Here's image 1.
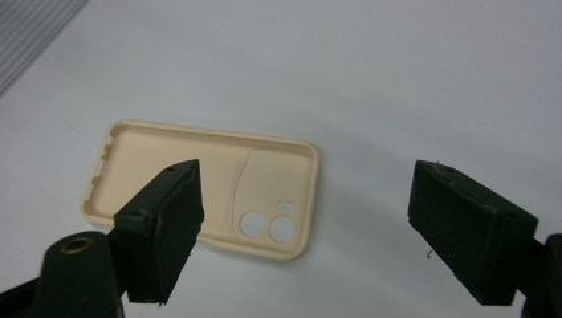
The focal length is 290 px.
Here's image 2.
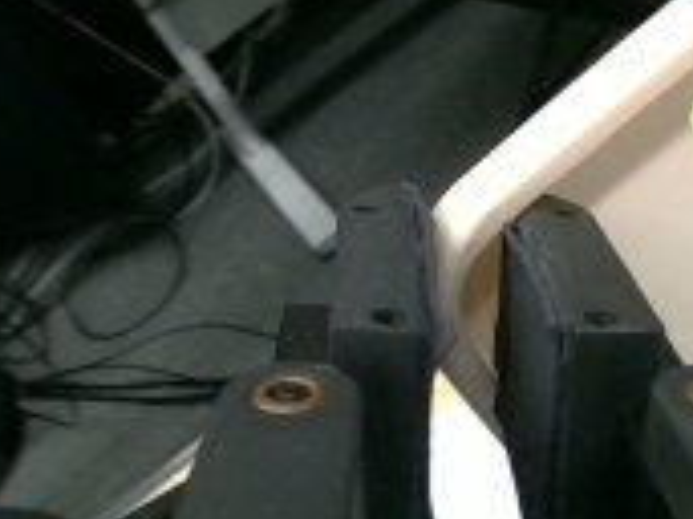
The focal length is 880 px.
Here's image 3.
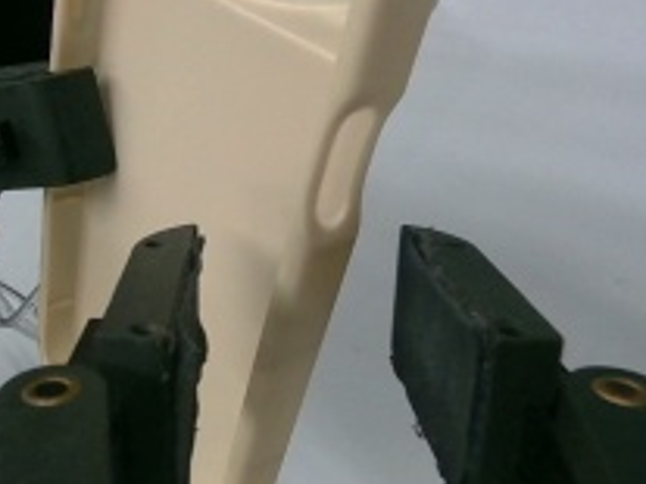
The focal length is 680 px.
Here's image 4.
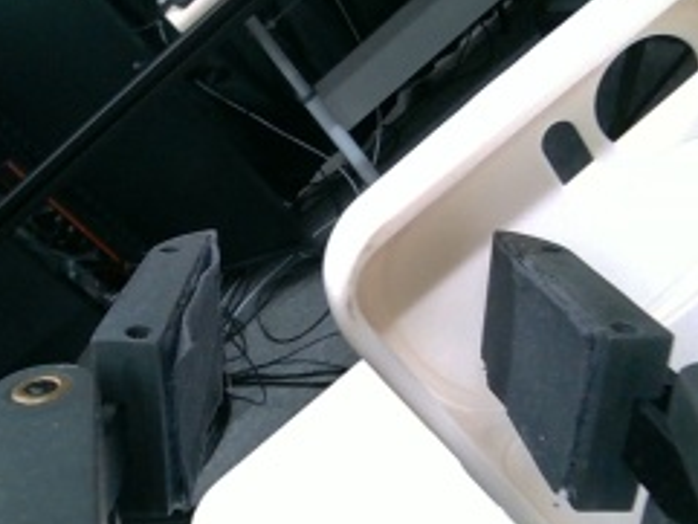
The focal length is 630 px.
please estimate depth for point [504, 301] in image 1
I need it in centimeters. ~6.7 centimetres
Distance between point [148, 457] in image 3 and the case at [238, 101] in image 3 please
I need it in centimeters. ~6.5 centimetres
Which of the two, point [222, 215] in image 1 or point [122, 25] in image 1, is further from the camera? point [122, 25] in image 1
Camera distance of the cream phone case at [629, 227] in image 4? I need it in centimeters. ~11.2 centimetres
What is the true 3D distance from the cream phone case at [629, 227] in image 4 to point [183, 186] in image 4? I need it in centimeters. ~153.9 centimetres
